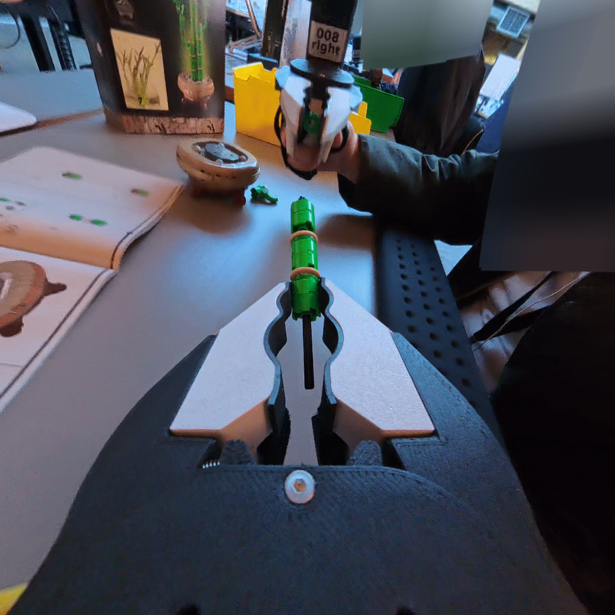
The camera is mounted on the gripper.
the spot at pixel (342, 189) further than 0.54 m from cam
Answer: nope
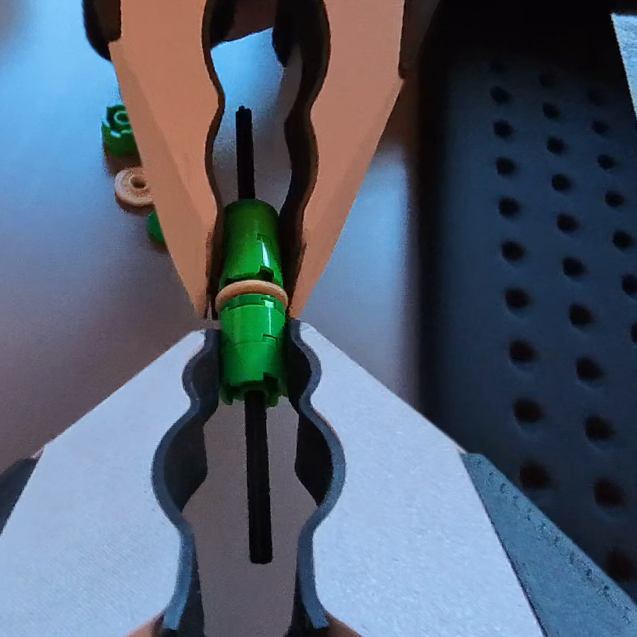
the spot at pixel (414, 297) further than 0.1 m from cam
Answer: yep
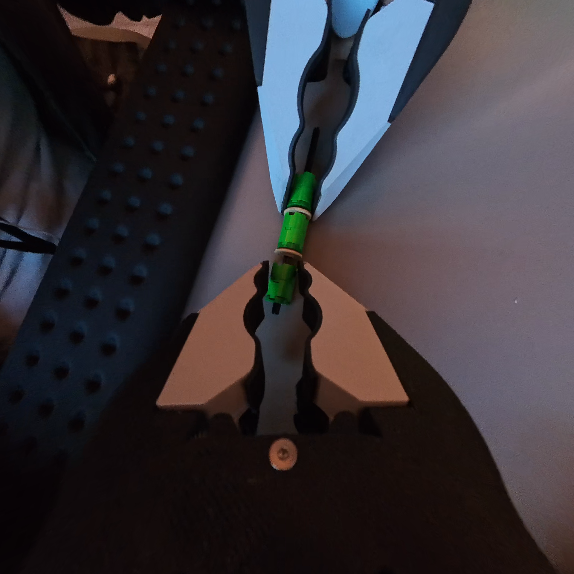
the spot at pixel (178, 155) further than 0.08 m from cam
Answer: yep
